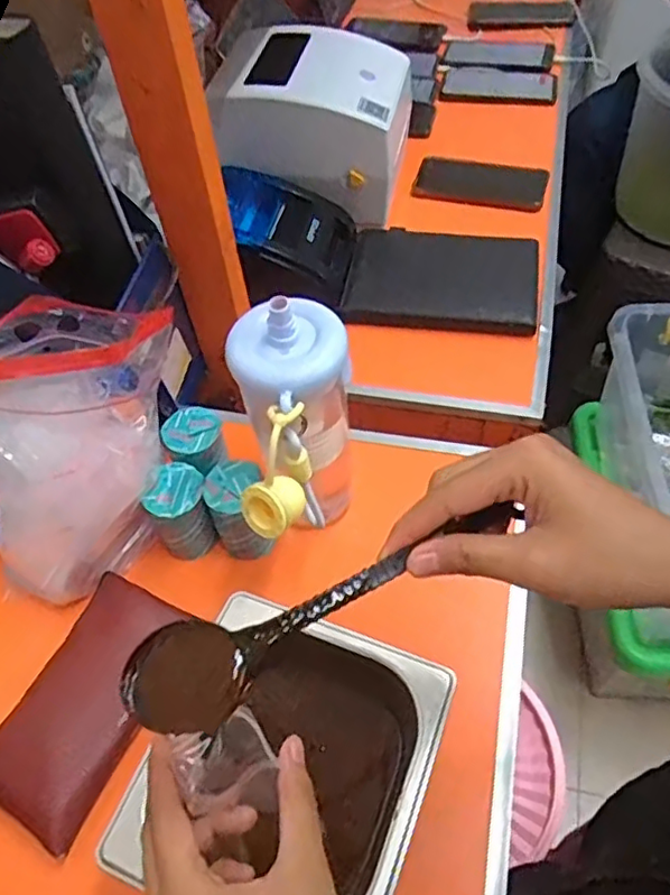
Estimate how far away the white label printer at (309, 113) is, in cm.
79.5
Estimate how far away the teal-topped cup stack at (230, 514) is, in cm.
56.6
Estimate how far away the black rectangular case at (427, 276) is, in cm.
74.3
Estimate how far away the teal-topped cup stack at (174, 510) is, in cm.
55.9
